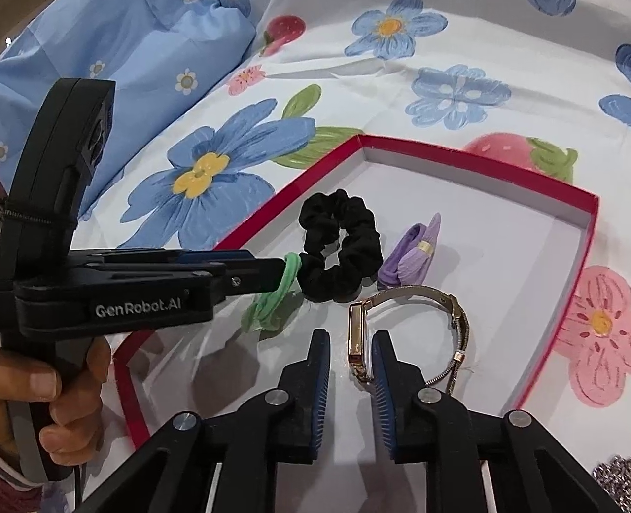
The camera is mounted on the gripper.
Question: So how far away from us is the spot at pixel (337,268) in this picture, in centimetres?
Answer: The camera is 18cm from the spot at pixel (337,268).

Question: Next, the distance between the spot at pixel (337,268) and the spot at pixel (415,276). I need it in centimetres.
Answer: I'd say 5cm.

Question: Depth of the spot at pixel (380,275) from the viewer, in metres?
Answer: It's roughly 0.17m from the lens.

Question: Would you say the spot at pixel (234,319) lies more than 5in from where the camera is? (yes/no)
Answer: yes

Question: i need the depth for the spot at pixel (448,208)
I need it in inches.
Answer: The spot at pixel (448,208) sits about 8in away.

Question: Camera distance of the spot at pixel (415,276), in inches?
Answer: 6in from the camera.

